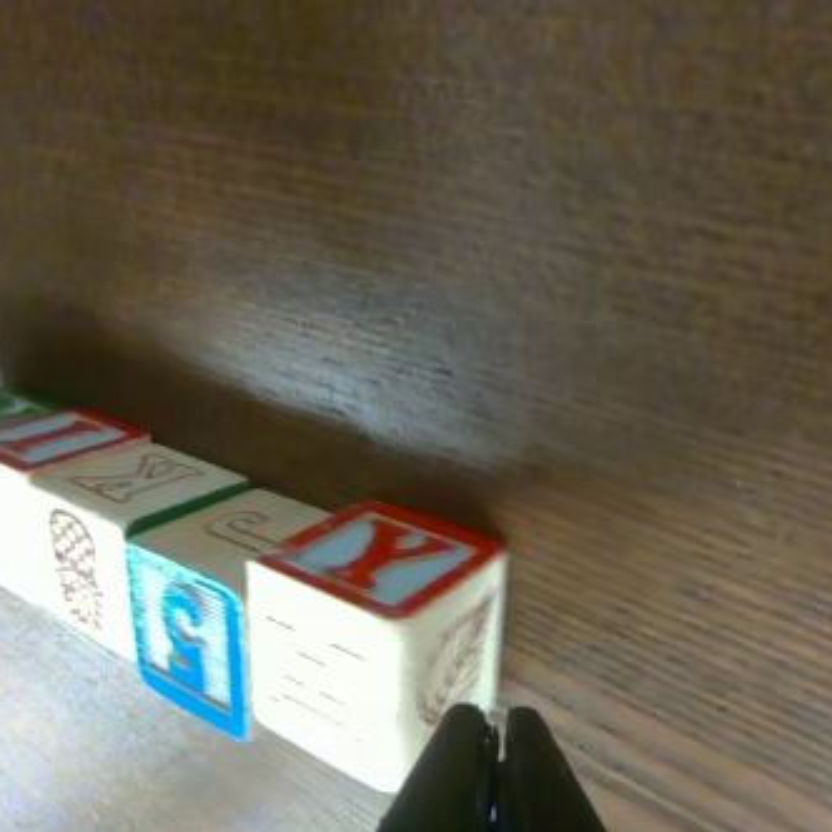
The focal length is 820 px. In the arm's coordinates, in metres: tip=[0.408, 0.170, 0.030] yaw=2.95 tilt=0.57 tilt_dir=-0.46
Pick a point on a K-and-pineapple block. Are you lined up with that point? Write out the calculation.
K-and-pineapple block: at (382, 587)
Going straight down, the gripper lands at: (619, 617)
Error right in the image ≈ -0.028 m
Error up in the image ≈ 0.007 m
Image right, in the arm's axes = (cos(yaw), sin(yaw)) = (cos(2.95), sin(2.95)) = (-0.982, 0.190)
Image up, in the arm's axes = (-sin(yaw), cos(yaw)) = (-0.190, -0.982)
Move = error right × image right + error up × image up = -0.028 × (-0.982, 0.190) + 0.007 × (-0.190, -0.982) = (0.026, -0.012) m
Goal = tip + move = (0.408, 0.170) + (0.026, -0.012) = (0.434, 0.158) m
Length of the move = √(0.026² + (-0.012)²) = 0.029 m
Lined up (within 0.02 m)? 0.029 ≥ 0.02, so no
